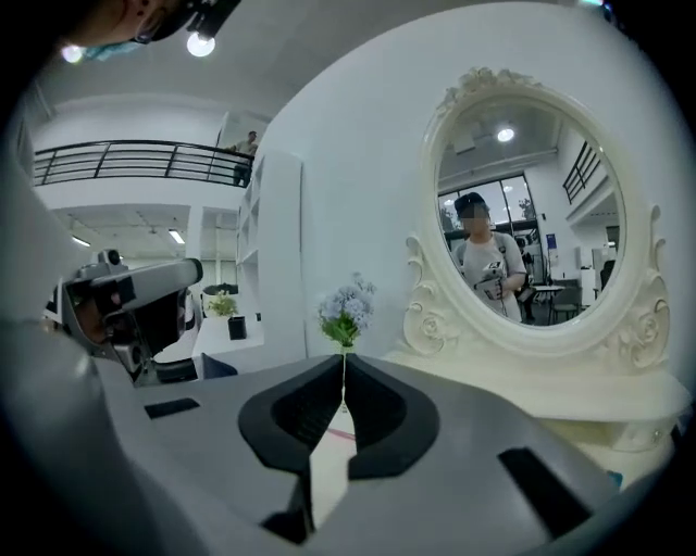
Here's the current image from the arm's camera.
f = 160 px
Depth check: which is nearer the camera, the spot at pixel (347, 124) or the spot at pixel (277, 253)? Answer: spot at pixel (347, 124)
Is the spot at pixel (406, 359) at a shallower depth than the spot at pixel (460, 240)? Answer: Nope.
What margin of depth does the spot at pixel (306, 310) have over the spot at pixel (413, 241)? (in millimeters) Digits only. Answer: 468
